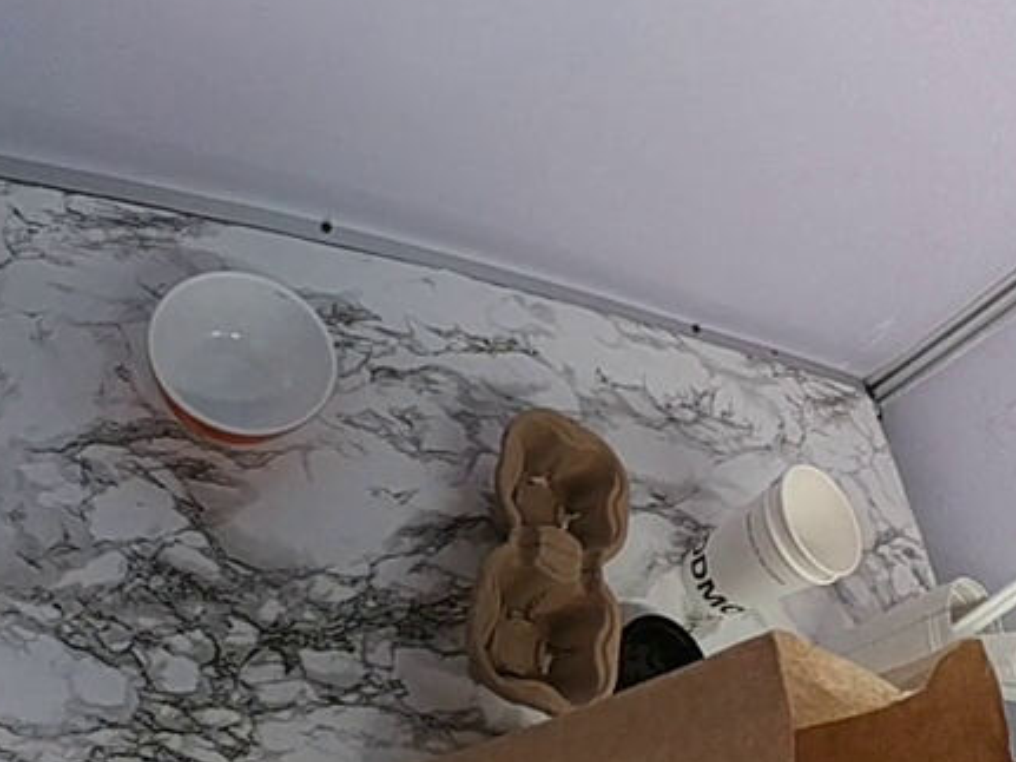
width (the small bowl located at 236,345): 108 mm.
Euclidean the brown pulp cup carrier located at 541,628–the small bowl located at 236,345: 270 mm.
